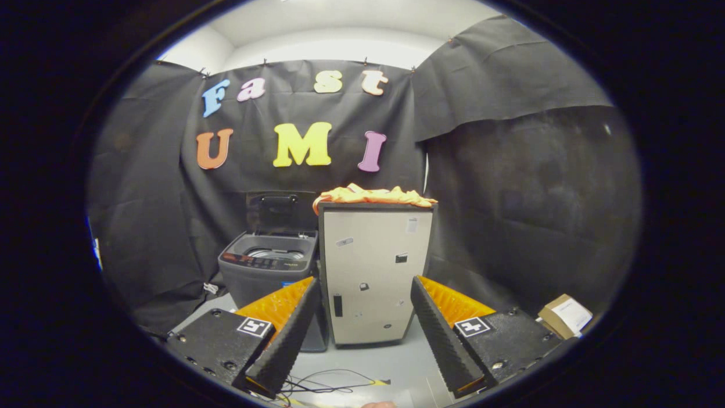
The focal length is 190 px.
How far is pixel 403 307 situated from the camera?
65.7cm

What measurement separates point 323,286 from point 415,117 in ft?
4.04

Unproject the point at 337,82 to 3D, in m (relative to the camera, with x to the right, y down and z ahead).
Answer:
(-0.181, -0.953, 1.013)

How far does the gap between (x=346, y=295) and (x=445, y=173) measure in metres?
0.88

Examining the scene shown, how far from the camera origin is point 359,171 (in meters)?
1.14

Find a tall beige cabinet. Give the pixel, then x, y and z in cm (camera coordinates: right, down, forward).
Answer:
(371, 268), at (2.9, 24.9, 60.0)

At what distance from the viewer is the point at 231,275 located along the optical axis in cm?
51.9

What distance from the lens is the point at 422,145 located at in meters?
1.14

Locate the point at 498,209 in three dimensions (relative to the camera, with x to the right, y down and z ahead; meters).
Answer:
(0.568, 0.025, 0.636)

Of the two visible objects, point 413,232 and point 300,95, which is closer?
point 413,232

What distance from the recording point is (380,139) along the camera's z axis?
1.12m

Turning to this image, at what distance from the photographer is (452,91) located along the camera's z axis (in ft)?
2.30

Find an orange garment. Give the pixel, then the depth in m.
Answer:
(371, 196), 0.578 m

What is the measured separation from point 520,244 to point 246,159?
153.6 cm

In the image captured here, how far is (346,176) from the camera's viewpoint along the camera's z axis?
1.13m

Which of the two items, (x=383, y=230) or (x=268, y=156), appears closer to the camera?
(x=383, y=230)

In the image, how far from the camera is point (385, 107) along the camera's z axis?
1.08 meters

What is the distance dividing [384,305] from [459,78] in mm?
1240

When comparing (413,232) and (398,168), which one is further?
(398,168)

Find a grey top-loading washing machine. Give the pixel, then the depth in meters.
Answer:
(268,268), 0.549 meters

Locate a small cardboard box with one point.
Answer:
(564, 315)
